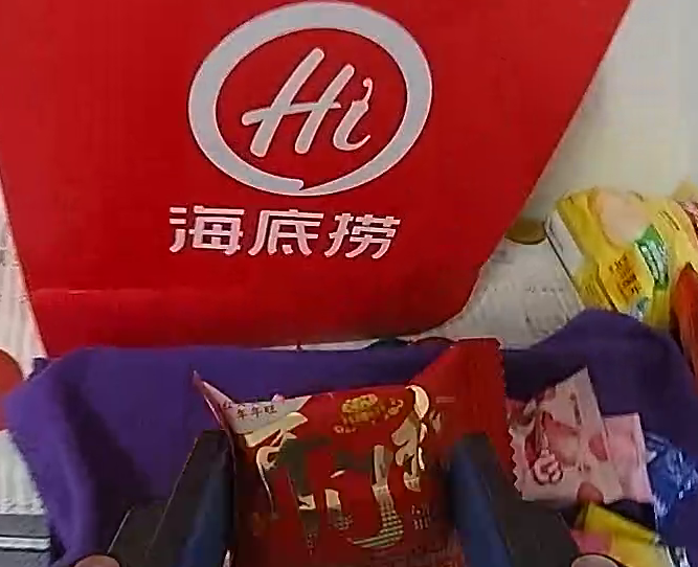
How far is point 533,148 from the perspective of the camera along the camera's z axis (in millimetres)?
257

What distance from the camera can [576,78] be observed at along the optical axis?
23.2 cm

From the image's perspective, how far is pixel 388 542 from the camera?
11.1 centimetres

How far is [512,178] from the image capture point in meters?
0.27

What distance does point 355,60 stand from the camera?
0.665 feet

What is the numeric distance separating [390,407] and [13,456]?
0.729 feet

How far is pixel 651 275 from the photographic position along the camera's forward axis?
0.38 metres

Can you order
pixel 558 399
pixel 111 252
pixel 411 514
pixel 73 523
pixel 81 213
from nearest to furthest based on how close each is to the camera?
1. pixel 411 514
2. pixel 73 523
3. pixel 81 213
4. pixel 111 252
5. pixel 558 399

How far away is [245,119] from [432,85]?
67 millimetres

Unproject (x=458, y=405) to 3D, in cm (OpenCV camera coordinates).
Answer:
(2.1, 2.4, 12.2)

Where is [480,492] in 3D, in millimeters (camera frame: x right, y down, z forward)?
(21, 33, 96)

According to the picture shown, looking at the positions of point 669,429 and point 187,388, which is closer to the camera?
point 187,388

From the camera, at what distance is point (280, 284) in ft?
0.95

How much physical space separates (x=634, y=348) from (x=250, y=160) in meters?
0.25

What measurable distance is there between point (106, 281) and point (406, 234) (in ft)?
0.44

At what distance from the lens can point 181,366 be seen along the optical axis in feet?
0.90

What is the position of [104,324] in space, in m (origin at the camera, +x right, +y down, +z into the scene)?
(-0.114, 0.019, 0.286)

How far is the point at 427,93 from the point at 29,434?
205 millimetres

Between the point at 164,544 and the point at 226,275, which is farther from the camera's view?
the point at 226,275

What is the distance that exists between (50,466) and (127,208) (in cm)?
10.6

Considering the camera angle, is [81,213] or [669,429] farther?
[669,429]

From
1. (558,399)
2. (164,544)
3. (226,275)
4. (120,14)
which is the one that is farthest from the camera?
(558,399)

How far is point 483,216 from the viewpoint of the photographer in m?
0.28
